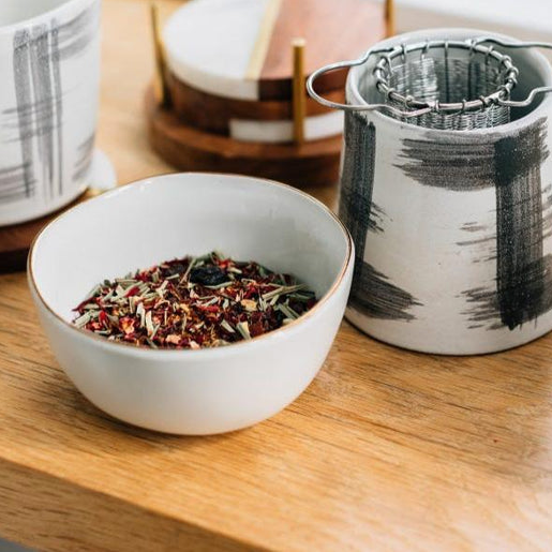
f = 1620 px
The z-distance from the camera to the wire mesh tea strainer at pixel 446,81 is 640 millimeters.
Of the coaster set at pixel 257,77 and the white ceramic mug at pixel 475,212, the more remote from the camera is the coaster set.
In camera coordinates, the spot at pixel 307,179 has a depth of 704 millimeters.
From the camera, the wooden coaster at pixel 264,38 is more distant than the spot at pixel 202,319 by 135 millimeters.
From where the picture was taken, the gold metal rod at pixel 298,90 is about 687 millimeters away.
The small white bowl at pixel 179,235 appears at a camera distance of 634 millimeters.
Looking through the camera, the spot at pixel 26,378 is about 607 millimeters away.
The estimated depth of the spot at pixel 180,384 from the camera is 546 millimeters.
